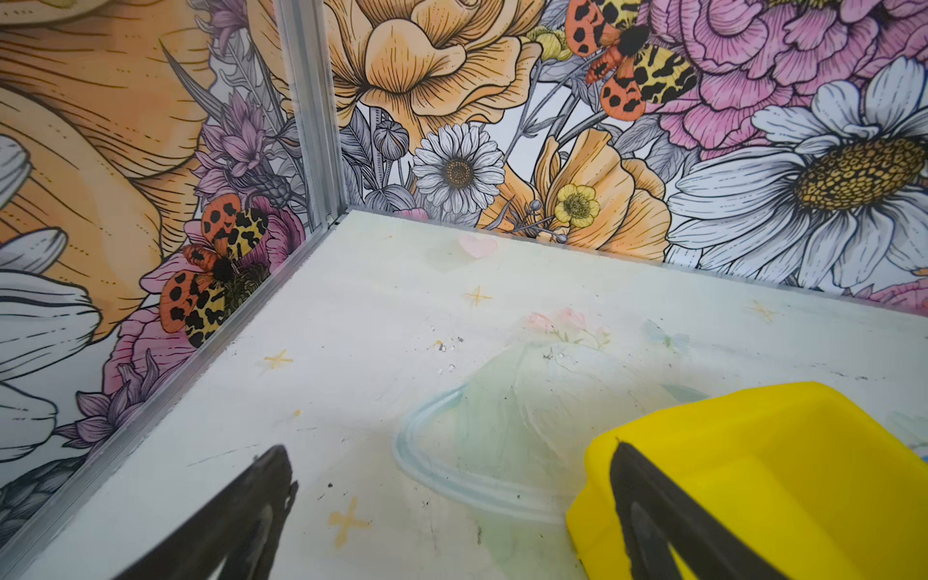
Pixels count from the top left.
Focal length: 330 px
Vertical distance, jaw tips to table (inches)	5
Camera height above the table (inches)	9
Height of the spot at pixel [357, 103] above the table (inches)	5
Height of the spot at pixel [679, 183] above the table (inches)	4
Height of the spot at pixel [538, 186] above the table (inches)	2
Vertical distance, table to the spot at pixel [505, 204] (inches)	1
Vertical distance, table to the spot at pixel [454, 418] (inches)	0
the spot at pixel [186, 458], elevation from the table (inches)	0
